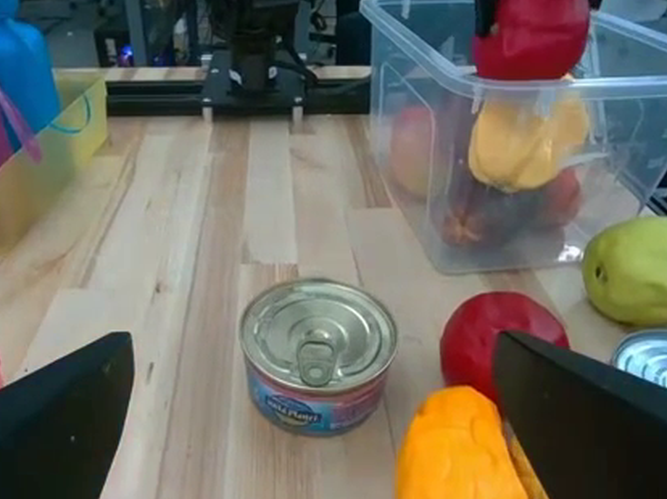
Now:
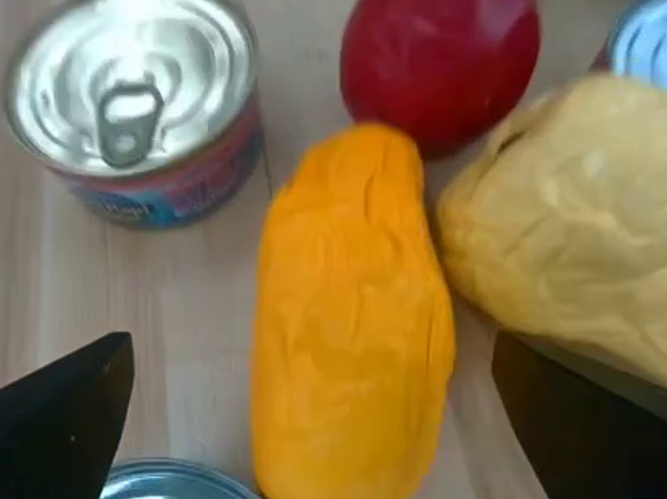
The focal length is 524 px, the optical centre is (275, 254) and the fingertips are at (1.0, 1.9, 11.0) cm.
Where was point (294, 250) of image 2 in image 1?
[429, 452]
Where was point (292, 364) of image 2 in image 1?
out of view
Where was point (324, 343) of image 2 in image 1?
out of view
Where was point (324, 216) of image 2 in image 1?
[447, 434]
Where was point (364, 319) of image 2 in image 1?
out of view
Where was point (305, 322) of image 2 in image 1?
[441, 498]
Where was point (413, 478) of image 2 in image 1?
out of view
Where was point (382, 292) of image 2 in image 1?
[488, 485]
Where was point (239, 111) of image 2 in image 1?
[385, 367]
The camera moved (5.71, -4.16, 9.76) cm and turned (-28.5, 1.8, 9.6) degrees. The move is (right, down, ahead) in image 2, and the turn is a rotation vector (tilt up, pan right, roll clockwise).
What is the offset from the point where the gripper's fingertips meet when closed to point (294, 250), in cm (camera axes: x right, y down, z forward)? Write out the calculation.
Match in image 1: (429, 452)
Lens distortion: small
With the camera's turn undone = (429, 452) rotated by (28.5, -1.8, -9.6) degrees = (412, 157)
Disparity in x = 412 - 294 = 118 px
Pixels from centre = 412 - 275 = 137 px
Depth = (focal length * move right - pixels from centre * move ahead) / disparity = (524 * 5.71 - 137 * 9.76) / 118 = (2992.04 - 1337.12) / 118 = 1654.92 / 118 = 14.0 cm
Right of the camera = (x - centre x) * depth / focal length = (294 - 275) * 14.0 / 524 = 0.5 cm
Down from the camera = (y - centre y) * depth / focal length = (250 - 254) * 14.0 / 524 = -0.1 cm
Offset = (right, down, depth) - fingertips = (0.5, -0.1, 14.0) - (1.0, 1.9, 11.0) = (-0.5, -2.0, 3.0) cm
Between the fingers? no
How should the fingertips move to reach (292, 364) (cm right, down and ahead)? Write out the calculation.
Match in image 1: out of view, so can't triangulate
Estimated depth ~ 12.3 cm
Right of the camera = (x - centre x) * depth / focal length = (292 - 275) * 12.3 / 524 = 0.4 cm
Down from the camera = (y - centre y) * depth / focal length = (364 - 254) * 12.3 / 524 = 2.6 cm
Offset = (right, down, depth) - fingertips = (0.4, 2.6, 12.3) - (1.0, 1.9, 11.0) = (-0.6, 0.7, 1.3) cm
Between the fingers? maybe
